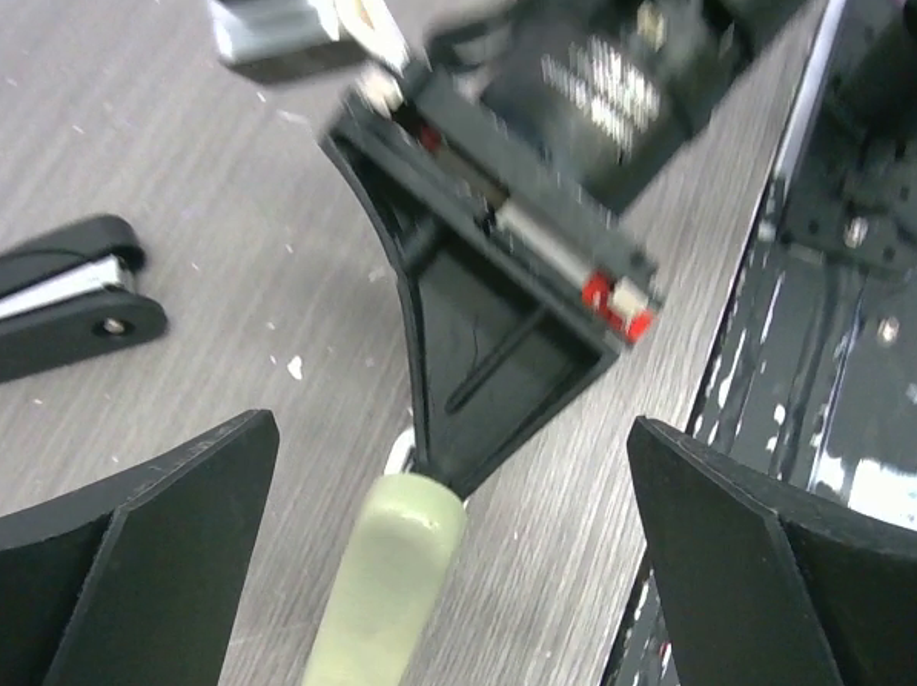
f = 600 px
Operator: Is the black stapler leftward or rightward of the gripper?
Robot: left
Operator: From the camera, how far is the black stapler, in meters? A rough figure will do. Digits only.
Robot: 0.28
